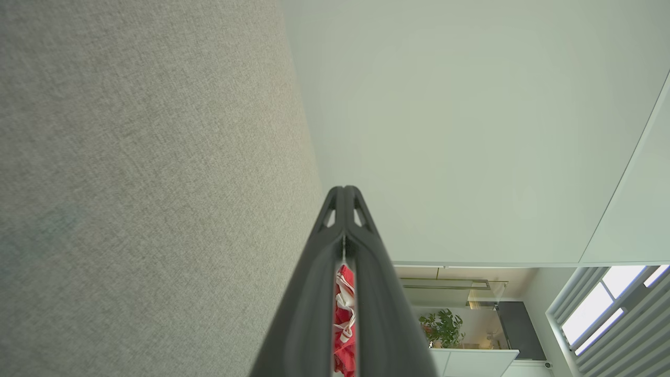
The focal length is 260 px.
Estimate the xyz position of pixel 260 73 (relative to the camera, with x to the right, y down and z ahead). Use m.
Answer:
(-0.089, -0.128, 0.305)

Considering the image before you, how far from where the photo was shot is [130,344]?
144mm

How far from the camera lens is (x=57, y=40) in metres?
0.11

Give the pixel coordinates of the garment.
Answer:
[344, 324]

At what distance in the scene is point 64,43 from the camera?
114mm

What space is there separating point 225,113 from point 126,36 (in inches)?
3.75

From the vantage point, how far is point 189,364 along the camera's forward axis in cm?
18.1

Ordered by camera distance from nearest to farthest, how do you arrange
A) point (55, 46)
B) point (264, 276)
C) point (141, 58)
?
point (55, 46) < point (141, 58) < point (264, 276)

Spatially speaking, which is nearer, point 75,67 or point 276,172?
point 75,67

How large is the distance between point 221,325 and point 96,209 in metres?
0.14

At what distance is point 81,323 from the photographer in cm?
12.1

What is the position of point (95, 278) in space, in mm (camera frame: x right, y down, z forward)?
(-126, 51, 128)

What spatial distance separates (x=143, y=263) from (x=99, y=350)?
48mm

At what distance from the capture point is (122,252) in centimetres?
14.2

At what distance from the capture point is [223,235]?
0.23 meters

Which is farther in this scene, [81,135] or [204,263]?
[204,263]

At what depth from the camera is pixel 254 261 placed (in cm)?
27.9

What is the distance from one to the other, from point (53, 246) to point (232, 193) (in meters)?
0.14
